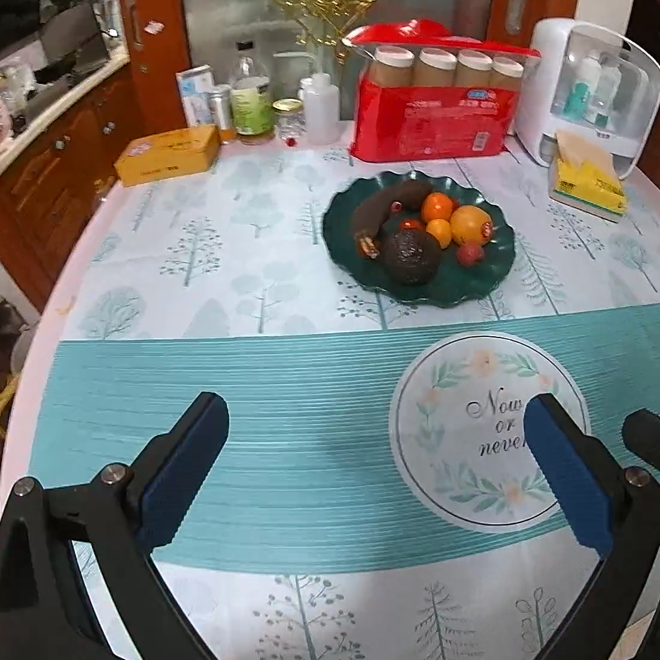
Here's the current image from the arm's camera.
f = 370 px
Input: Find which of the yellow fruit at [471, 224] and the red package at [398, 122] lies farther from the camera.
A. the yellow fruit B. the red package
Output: B
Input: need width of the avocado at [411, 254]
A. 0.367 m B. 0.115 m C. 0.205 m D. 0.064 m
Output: D
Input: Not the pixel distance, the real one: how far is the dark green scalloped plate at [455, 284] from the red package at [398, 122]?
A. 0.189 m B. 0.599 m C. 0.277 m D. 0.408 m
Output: C
